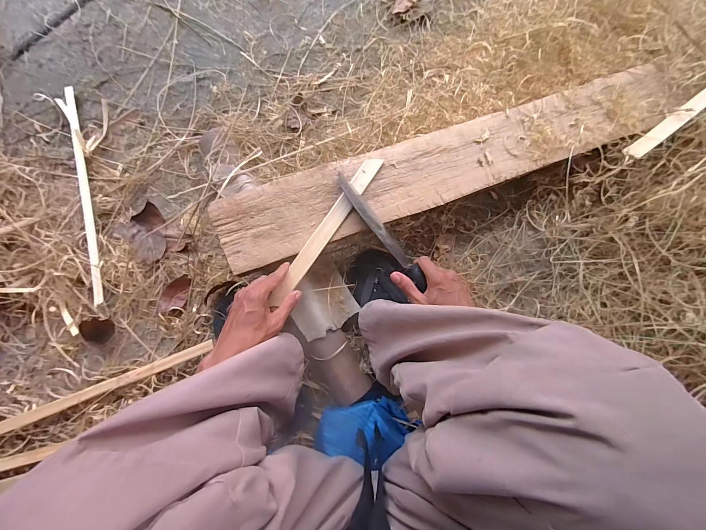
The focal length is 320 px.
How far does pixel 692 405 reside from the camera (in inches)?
5.56

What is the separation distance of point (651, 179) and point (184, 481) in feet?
2.797

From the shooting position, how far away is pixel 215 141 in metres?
0.587

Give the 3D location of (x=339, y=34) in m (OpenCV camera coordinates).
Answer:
(-0.029, -0.495, 0.680)

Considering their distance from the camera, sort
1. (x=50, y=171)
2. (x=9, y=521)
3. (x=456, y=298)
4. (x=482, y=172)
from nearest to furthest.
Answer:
(x=9, y=521), (x=456, y=298), (x=482, y=172), (x=50, y=171)

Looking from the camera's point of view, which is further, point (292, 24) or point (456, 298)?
point (292, 24)

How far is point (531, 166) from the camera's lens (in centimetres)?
57.2

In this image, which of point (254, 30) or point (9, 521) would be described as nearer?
point (9, 521)

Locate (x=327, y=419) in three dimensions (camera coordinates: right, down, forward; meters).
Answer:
(-0.043, 0.255, 0.524)

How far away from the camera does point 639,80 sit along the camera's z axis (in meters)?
0.601

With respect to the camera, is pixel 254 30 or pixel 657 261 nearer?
pixel 657 261

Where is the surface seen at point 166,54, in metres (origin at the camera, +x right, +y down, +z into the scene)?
(-0.383, -0.432, 0.650)

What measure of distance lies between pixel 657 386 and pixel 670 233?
1.911 feet

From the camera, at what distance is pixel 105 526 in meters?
0.149

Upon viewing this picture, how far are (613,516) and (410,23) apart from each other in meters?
0.822

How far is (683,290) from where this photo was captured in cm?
52.3

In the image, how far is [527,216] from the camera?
63.2cm

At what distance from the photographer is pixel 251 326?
418 mm

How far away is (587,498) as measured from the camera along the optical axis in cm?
13.6

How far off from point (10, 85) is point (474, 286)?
39.28 inches

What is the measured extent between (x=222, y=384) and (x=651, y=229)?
2.435ft

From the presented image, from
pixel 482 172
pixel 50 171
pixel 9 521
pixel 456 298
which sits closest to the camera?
pixel 9 521

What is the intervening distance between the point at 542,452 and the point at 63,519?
226 mm
